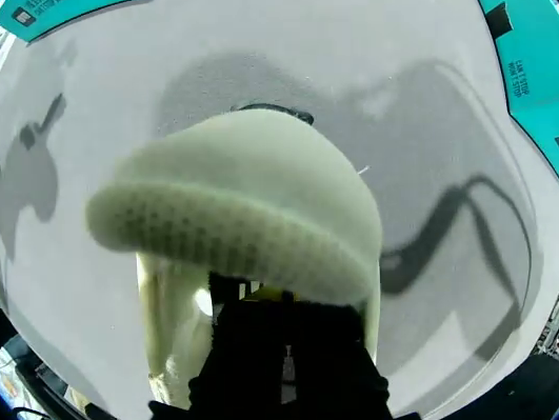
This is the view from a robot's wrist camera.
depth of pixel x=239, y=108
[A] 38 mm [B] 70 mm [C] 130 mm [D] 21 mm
[C] 130 mm
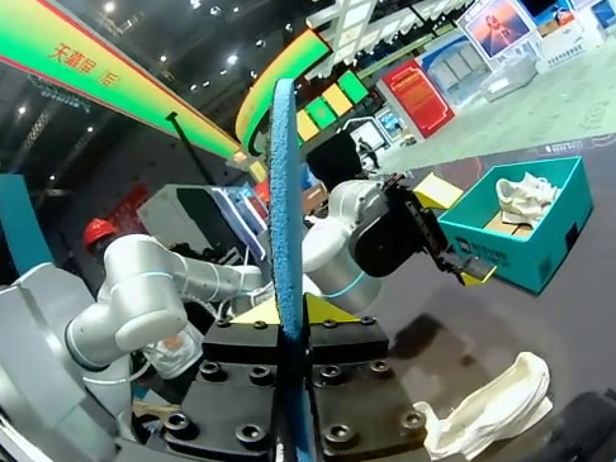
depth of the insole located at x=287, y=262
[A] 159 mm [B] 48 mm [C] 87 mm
[C] 87 mm
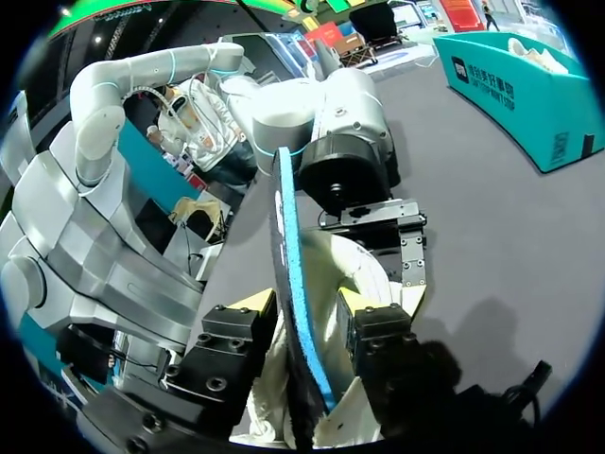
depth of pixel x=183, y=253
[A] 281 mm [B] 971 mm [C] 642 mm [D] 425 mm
[B] 971 mm
